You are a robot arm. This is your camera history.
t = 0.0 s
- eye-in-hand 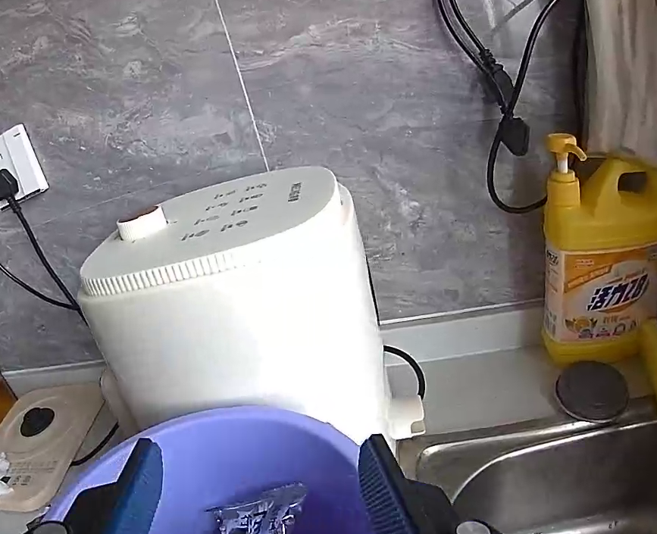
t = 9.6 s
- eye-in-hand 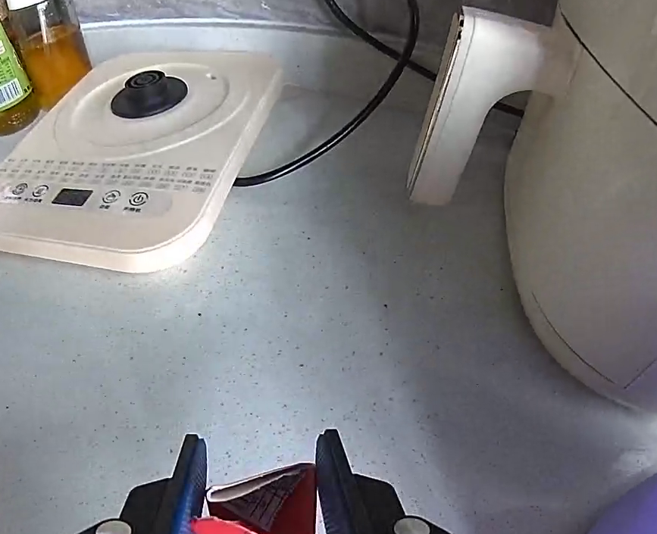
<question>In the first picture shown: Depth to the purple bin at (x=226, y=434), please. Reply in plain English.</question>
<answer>The range from the camera to the purple bin at (x=226, y=434) is 26.0 cm.</answer>
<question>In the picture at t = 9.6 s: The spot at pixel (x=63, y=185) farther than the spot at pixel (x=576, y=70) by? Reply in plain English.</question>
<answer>Relative to the camera, the spot at pixel (x=63, y=185) is deeper than the spot at pixel (x=576, y=70) by 7.9 cm.</answer>
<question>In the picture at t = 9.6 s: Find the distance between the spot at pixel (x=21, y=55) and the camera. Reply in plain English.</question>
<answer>From where the picture was taken, the spot at pixel (x=21, y=55) is about 30.4 cm away.</answer>
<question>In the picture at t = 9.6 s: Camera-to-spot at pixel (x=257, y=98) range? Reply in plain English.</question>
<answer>The range from the camera to the spot at pixel (x=257, y=98) is 30.0 cm.</answer>
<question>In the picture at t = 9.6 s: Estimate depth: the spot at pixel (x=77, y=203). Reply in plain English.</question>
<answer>Judging by eye, the spot at pixel (x=77, y=203) is 23.2 cm from the camera.</answer>
